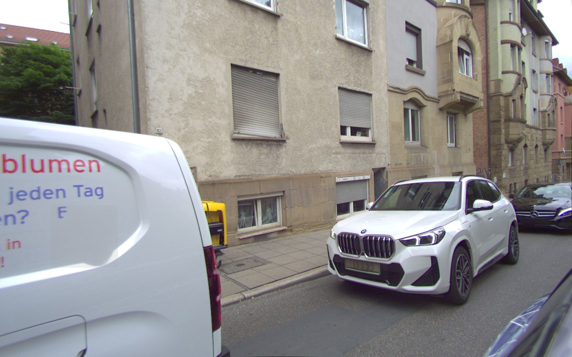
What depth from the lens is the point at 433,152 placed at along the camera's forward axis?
13.4 m

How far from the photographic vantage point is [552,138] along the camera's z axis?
28076mm

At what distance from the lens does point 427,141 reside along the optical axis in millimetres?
13249

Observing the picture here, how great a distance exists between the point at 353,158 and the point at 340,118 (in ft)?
4.40

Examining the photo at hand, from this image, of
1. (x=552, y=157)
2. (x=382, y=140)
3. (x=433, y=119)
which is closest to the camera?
(x=382, y=140)

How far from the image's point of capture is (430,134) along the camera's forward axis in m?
13.3

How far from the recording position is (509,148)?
67.3 feet

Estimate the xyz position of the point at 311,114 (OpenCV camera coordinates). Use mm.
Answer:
(844, -1665, 8496)

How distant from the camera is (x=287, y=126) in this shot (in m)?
7.97

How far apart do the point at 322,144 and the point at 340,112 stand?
1.38m

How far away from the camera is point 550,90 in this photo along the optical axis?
27818 mm

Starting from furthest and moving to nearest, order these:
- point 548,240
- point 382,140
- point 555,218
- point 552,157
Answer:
point 552,157 → point 382,140 → point 555,218 → point 548,240

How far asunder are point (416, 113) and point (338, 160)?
657 centimetres

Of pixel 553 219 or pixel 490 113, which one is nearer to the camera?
pixel 553 219

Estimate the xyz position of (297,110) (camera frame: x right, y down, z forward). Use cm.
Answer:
(41, -171, 818)

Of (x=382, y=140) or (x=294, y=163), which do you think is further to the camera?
(x=382, y=140)

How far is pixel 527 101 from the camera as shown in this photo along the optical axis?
21.3 m

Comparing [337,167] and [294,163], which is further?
[337,167]

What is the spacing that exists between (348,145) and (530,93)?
24.7m

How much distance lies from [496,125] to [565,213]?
14378mm

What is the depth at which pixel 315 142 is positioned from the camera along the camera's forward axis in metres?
8.65

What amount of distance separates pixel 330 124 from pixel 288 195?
2.69m

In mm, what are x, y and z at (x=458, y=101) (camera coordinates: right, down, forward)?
(8935, -3595, 14974)
